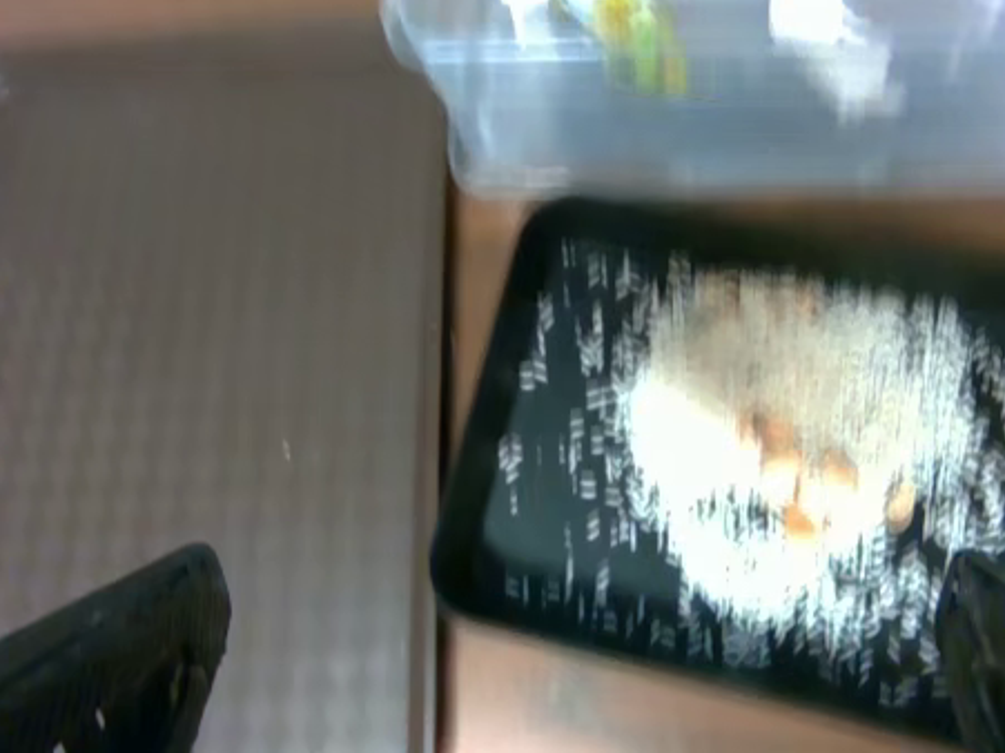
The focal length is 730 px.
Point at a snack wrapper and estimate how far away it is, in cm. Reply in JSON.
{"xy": [625, 5], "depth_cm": 38.1}
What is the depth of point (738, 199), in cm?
35.3
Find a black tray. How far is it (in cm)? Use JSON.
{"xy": [513, 486], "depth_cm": 32.1}
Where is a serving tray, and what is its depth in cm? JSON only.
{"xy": [157, 333], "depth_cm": 35.7}
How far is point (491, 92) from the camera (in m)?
0.29
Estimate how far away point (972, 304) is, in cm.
32.2
